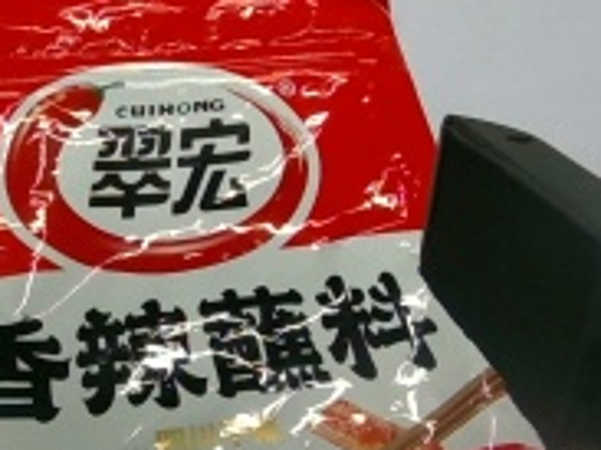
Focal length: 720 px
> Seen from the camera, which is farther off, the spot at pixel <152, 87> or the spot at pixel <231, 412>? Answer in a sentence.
The more distant is the spot at pixel <152, 87>.
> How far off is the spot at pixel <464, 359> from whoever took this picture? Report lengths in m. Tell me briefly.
Somewhere near 0.176 meters.
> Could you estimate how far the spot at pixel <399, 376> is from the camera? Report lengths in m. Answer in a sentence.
I'd estimate 0.168 meters.
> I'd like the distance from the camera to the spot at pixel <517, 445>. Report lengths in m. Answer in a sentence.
That's 0.165 meters.
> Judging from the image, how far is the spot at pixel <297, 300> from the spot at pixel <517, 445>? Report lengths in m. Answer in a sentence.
I'd say 0.055 meters.
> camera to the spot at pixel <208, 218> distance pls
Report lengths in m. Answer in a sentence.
The depth is 0.181 meters.
